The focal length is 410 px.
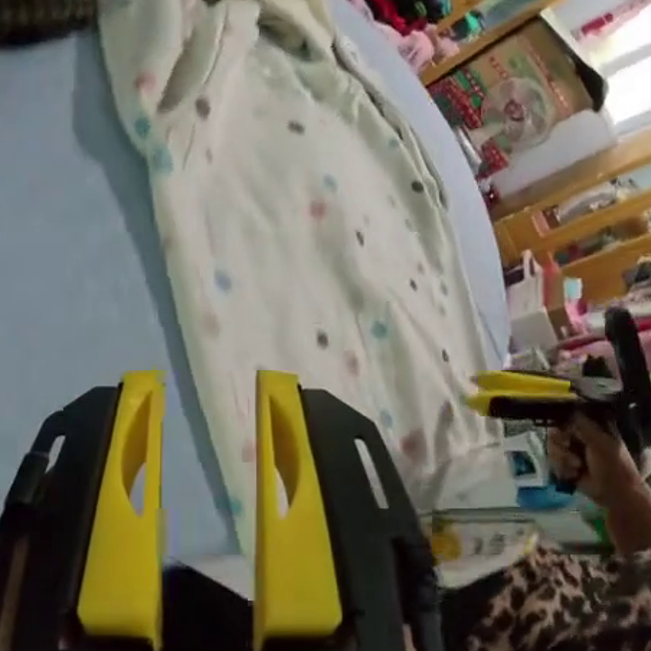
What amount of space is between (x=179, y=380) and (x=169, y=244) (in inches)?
4.42

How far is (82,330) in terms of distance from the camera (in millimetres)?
240

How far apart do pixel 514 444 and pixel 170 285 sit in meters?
1.635

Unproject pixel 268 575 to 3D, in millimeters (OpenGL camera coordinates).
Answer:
(-8, -44, -63)

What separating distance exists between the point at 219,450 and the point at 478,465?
0.434 metres

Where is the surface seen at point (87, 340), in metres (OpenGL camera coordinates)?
(-0.158, -0.007, -0.240)

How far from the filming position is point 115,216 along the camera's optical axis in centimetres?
28.7

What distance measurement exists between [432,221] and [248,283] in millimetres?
427

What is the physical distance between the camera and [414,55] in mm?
2143

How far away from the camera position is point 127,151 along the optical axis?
0.317m

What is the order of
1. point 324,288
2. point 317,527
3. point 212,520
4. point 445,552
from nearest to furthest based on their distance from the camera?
1. point 317,527
2. point 212,520
3. point 324,288
4. point 445,552

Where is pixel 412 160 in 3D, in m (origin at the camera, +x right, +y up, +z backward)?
(0.158, 0.279, -0.683)

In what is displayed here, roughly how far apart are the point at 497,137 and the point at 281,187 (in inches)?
112.08

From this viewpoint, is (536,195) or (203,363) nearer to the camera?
(203,363)

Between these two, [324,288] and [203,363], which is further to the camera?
[324,288]

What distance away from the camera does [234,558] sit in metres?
0.275

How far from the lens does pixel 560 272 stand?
9.169ft

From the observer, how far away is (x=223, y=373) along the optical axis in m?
0.304

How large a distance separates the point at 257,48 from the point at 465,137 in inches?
101.89

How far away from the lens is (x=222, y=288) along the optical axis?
331 millimetres

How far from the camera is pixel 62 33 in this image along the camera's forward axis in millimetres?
294

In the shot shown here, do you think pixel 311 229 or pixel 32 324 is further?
pixel 311 229

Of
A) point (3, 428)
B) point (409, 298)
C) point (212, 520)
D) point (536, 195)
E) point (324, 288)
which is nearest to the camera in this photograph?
point (3, 428)
